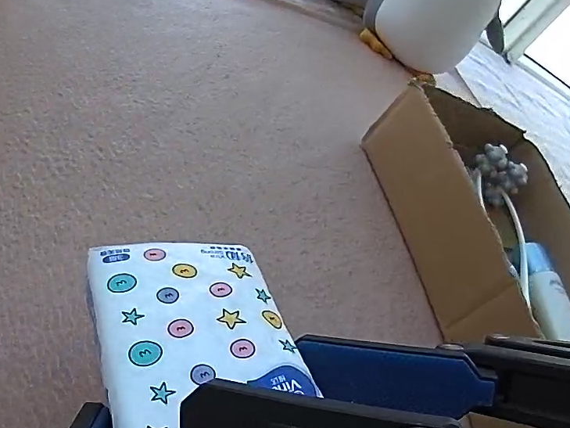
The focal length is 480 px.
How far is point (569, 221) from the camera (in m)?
0.332
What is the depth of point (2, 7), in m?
0.251
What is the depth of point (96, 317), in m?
0.127
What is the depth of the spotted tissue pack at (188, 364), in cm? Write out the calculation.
True span ≈ 5.2 cm
Endpoints: (103, 379), (295, 346)
Apparent span = √((295 - 103)² + (379 - 346)²) = 195 px
Depth = focal length · true span / apparent span = 480 · 5.2 / 195 = 12.8 cm
